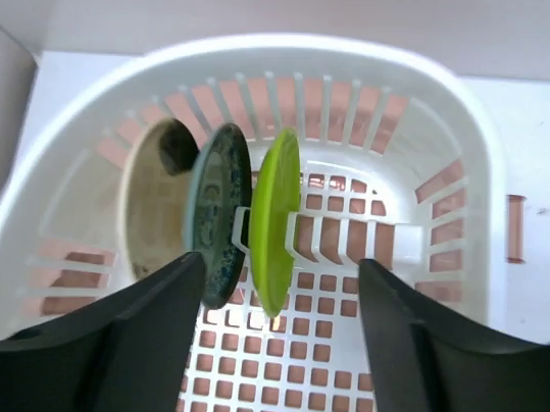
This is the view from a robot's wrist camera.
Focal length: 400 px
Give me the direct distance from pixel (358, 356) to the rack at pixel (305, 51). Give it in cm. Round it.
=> Approximately 27 centimeters
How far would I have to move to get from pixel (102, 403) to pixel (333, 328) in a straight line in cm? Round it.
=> Approximately 32 centimeters
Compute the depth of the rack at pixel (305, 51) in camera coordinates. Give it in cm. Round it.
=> Approximately 28 centimeters
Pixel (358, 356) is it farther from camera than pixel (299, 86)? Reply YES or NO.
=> YES
